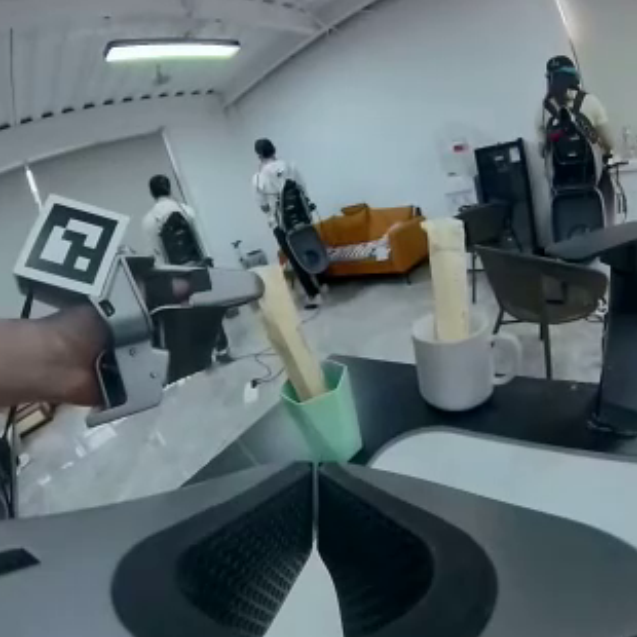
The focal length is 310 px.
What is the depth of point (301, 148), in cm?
348.9
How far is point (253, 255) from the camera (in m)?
4.074
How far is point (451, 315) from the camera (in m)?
0.330
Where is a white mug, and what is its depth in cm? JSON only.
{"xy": [459, 372], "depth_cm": 29.7}
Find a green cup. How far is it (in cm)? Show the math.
Location: (325, 422)
Opposite edges: (300, 429), (354, 403)
Size in the image = √((354 - 300)² + (429 - 403)²) = 60 px
True size ≈ 5.7 cm
Distance = focal length × true size / size in the image = 310 × 5.7 / 60 = 29.4 cm
